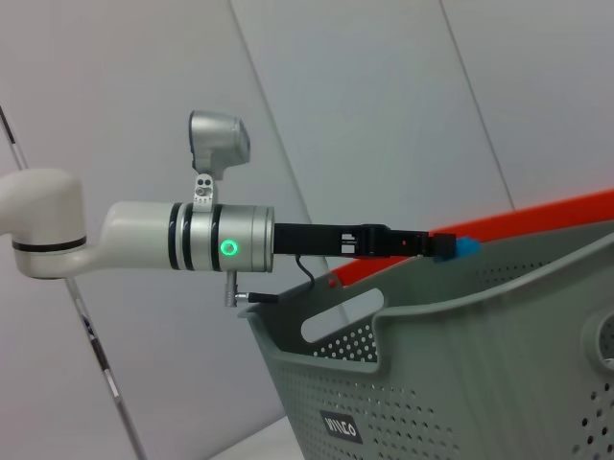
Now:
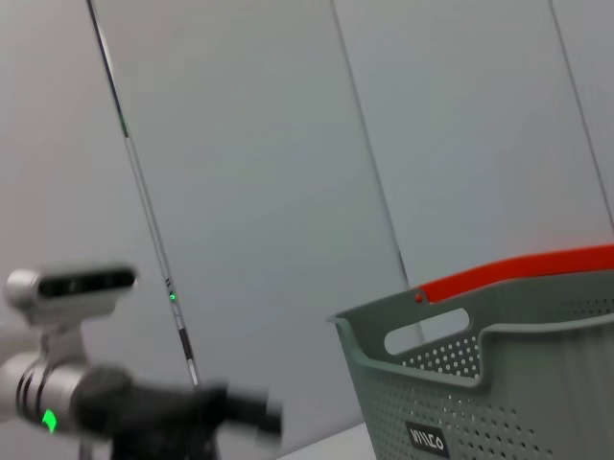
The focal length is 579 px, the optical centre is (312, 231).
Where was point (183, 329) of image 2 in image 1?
[95, 338]
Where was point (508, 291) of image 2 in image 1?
[419, 267]
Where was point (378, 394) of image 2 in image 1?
[293, 386]
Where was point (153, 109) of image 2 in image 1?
[39, 109]
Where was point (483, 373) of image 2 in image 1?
[380, 358]
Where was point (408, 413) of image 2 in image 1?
[321, 402]
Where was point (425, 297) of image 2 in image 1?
[338, 281]
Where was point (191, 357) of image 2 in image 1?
[107, 368]
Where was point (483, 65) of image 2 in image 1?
[376, 43]
